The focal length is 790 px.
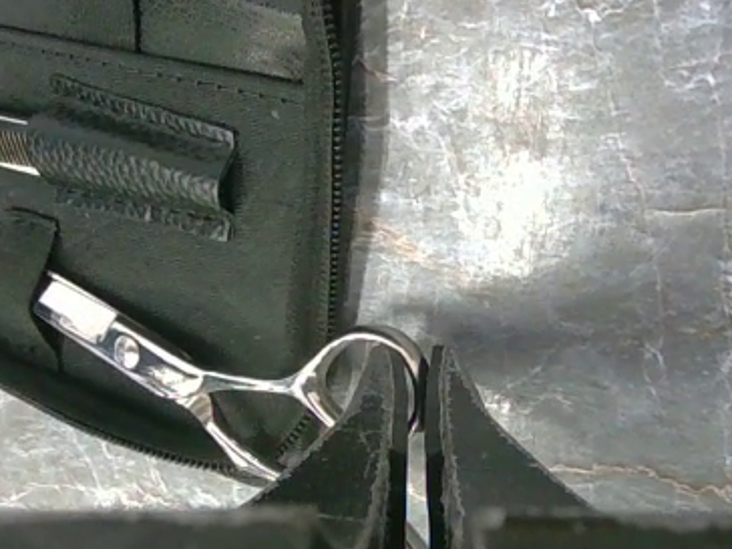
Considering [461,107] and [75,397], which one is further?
[75,397]

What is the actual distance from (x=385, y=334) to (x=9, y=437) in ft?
0.479

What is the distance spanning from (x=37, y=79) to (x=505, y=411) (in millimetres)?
131

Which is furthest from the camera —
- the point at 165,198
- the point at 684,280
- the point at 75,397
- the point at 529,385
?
the point at 75,397

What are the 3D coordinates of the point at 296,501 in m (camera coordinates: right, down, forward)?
(-0.007, 0.023, 0.082)

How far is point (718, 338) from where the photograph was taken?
0.414 feet

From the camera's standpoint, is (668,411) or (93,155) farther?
(93,155)

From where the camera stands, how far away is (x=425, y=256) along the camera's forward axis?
0.152m

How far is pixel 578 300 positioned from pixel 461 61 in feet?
0.155

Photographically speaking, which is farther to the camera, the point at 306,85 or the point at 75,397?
the point at 75,397

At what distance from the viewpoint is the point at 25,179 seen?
0.653ft

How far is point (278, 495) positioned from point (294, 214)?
0.083 m

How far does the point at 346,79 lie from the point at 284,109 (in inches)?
0.55

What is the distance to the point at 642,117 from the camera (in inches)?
4.88

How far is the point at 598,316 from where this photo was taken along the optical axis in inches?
5.37

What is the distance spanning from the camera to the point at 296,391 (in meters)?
0.170

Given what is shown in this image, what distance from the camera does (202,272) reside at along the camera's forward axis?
0.177 metres

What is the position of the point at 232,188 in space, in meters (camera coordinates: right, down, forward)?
(-0.027, -0.018, 0.166)

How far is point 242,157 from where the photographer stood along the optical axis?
0.533ft

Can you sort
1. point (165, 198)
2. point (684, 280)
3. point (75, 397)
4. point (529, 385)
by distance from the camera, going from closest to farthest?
point (684, 280)
point (529, 385)
point (165, 198)
point (75, 397)

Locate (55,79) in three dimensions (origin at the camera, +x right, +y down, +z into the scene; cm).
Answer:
(-7.1, -4.5, 18.5)

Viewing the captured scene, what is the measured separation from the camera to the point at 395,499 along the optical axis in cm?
8.2

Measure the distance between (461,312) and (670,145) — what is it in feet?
0.165
